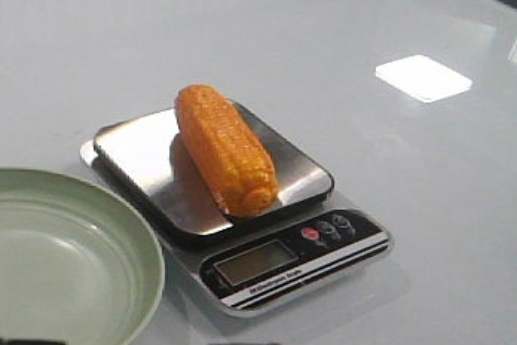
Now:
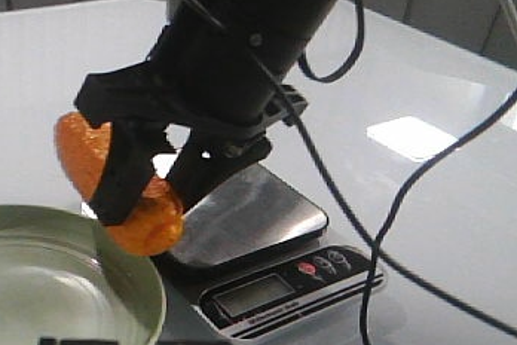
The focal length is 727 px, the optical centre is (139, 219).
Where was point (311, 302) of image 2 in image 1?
[314, 270]
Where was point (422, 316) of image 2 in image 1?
[427, 281]
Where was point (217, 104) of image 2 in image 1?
moved
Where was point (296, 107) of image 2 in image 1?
moved
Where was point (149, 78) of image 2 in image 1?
moved
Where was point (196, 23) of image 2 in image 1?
moved
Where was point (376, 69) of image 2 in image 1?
[387, 14]
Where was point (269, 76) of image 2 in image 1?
moved
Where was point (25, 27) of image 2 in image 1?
out of view
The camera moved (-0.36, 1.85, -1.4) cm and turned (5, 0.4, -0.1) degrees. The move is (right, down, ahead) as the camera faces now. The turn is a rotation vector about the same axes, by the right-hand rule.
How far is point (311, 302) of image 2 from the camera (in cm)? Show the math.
Match in image 1: (314, 270)
Lens distortion: small
Without the rotation = (314, 270) rotated by (-5, -0.4, 0.1) degrees = (310, 334)
Disparity in y = 334 - 302 = 32 px
Pixels from centre = 334 - 219 = 115 px
Depth = (focal length * move down - pixels from centre * move ahead) / disparity = (727 * 1.85 - 115 * (-1.4)) / 32 = (1344.95 - (-161)) / 32 = 1505.95 / 32 = 47.1 cm
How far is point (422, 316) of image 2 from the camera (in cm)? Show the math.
Match in image 1: (427, 281)
Lens distortion: small
Without the rotation = (427, 281) rotated by (-5, -0.4, 0.1) degrees = (424, 346)
Disparity in y = 346 - 316 = 30 px
Pixels from centre = 346 - 219 = 127 px
Depth = (focal length * move down - pixels from centre * move ahead) / disparity = (727 * 1.85 - 127 * (-1.4)) / 30 = (1344.95 - (-177.8)) / 30 = 1522.75 / 30 = 50.8 cm
